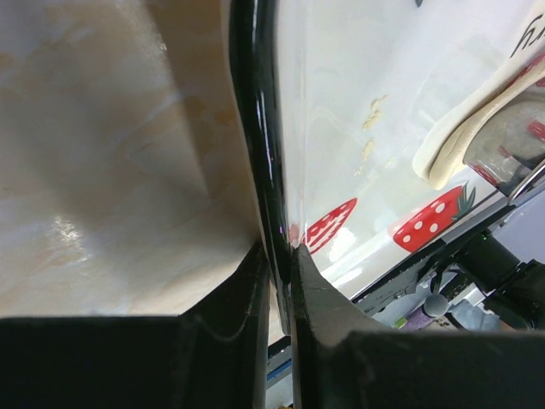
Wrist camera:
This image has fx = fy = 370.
- between the spot at (x=504, y=212) and the spot at (x=449, y=345) which is further from camera
Return JSON.
- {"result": "spot at (x=504, y=212)"}
- what is distance of the spot at (x=253, y=165) to the camera
Report lengths in meters. Return JSON.
- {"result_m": 0.098}
- What depth does the camera see the spot at (x=510, y=28) at, in meters? Return JSON.
- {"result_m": 0.132}
- how far away is the spot at (x=371, y=182) from the camera in this shot
Report lengths in meters. Return JSON.
- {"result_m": 0.163}
- Tell me the distance between the camera and the spot at (x=469, y=51). Report lengths in meters. Return JSON.
- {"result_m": 0.127}
